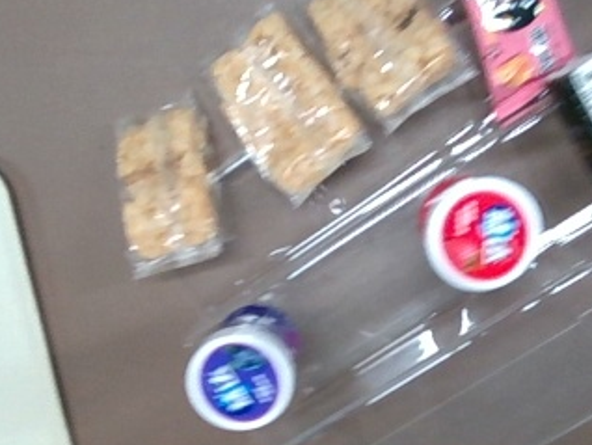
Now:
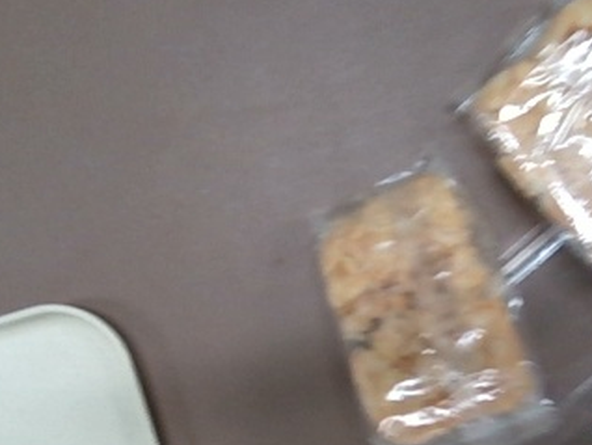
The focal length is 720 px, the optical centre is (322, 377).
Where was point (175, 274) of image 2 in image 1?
[39, 147]
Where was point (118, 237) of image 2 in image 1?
[6, 119]
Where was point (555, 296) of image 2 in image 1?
[256, 189]
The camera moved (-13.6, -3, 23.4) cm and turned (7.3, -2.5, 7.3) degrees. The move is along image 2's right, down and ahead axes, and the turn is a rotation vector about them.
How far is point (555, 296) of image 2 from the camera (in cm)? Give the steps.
Same point in image 1: (256, 189)
Lens distortion: small
With the camera's turn undone = (256, 189) rotated by (-7.3, 2.5, -7.3) degrees = (272, 292)
Parallax in x = 272 - 555 = -283 px
Pixels from centre = 272 - 322 = -50 px
Depth = (focal length * move right - pixels from centre * move ahead) / parallax = (720 * (-13.6) - (-50) * 23.4) / (-283) = (-9792 - (-1170)) / (-283) = -8622 / (-283) = 30.5 cm
